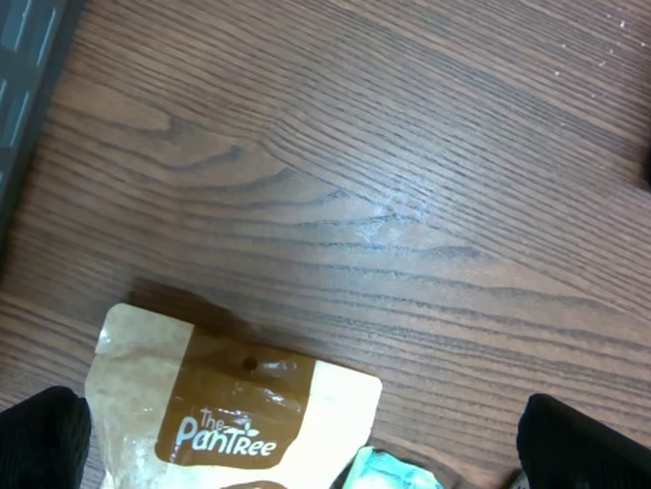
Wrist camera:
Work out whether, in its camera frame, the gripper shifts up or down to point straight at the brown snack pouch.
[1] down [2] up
1

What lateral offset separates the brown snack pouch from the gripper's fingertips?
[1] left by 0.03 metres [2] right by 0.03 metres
1

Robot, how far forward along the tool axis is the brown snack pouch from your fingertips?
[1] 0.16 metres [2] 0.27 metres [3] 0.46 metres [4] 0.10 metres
4

